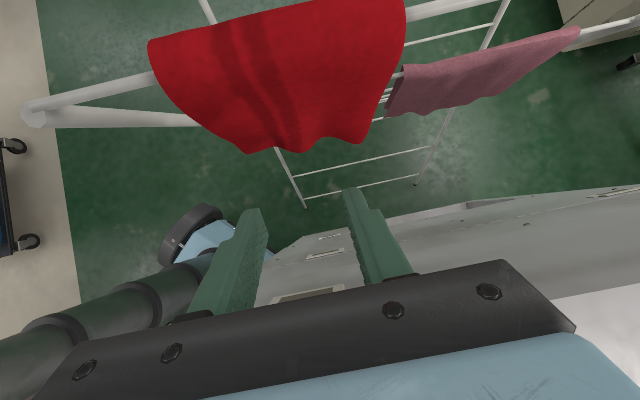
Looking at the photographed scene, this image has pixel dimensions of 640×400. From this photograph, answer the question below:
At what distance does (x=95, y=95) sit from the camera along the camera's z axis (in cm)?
13.6

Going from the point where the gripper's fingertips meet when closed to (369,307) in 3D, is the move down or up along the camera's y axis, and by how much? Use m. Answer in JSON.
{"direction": "down", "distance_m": 0.017}

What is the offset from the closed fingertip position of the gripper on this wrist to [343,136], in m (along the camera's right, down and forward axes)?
(0.031, -0.064, 0.080)

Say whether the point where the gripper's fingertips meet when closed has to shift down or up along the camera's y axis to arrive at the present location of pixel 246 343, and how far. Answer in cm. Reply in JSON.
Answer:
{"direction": "down", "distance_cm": 2.4}

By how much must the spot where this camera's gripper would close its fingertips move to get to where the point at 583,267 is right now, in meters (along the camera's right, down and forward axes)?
(0.205, 0.043, 0.040)

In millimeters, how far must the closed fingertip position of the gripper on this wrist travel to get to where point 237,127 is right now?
73

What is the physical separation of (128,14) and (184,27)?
0.359m

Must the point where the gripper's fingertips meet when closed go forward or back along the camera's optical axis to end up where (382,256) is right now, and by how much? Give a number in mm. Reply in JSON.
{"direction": "back", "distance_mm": 62}

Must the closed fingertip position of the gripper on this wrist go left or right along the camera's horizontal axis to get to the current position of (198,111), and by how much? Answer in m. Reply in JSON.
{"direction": "left", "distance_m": 0.056}

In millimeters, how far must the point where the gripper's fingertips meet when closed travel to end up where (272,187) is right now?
1313

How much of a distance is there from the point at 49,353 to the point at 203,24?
5.576ft

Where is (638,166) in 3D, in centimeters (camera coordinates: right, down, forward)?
(163.9, -17.2, 133.5)

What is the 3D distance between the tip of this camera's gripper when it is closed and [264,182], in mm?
1329

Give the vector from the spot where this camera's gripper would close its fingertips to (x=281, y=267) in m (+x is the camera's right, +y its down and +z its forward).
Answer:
(-0.064, 0.121, 0.341)

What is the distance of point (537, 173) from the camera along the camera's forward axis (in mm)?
1362

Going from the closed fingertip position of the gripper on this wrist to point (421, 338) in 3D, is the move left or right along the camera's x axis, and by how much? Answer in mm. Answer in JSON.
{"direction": "right", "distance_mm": 29}

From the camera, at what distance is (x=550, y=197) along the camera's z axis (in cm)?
69.4

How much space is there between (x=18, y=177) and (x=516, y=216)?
7.852ft

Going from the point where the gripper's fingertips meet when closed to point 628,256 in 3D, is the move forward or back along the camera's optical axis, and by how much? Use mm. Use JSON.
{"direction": "forward", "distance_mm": 43}

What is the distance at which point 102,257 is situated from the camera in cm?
147.3
